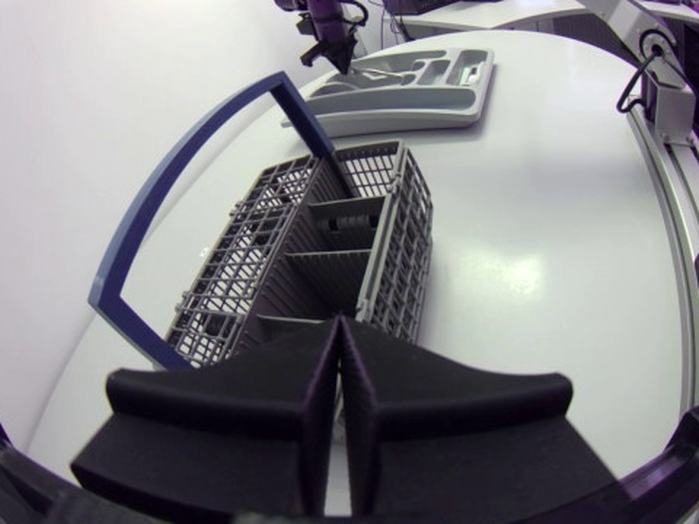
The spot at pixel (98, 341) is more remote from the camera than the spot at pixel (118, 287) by 359 millimetres.
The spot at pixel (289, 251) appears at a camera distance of 233 millimetres.
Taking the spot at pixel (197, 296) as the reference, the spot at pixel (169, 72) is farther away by 406 millimetres.
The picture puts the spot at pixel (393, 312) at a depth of 205 millimetres.
